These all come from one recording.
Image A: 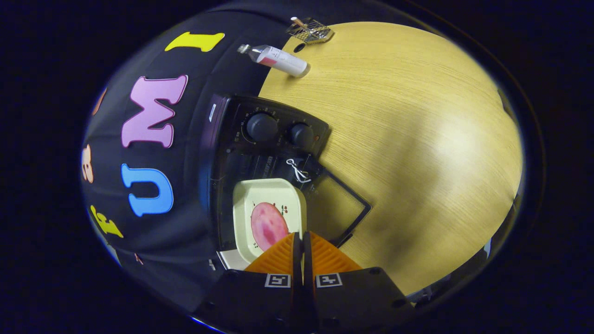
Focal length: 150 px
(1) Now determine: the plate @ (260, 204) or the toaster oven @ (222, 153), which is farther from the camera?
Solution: the plate
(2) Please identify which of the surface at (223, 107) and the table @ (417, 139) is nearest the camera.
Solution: the surface at (223, 107)
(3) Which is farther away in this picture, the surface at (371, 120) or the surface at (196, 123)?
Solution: the surface at (196, 123)
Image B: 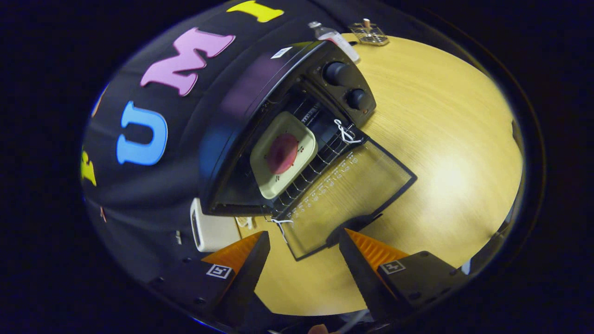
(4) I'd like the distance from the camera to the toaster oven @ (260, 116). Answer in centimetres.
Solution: 14.8 centimetres
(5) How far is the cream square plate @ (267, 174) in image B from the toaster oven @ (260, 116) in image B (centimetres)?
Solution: 17.3 centimetres
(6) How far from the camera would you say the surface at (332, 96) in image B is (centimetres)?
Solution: 16.1 centimetres
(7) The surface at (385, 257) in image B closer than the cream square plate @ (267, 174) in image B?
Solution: yes
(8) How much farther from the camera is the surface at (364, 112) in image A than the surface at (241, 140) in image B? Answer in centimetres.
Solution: 5.9 centimetres
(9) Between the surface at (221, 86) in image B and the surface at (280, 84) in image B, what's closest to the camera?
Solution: the surface at (280, 84) in image B
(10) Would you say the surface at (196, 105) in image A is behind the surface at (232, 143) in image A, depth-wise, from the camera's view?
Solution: yes
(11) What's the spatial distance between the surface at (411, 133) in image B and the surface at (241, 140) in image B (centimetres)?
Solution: 26.7 centimetres
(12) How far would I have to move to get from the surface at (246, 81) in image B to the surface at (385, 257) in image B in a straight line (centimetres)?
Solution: 31.7 centimetres
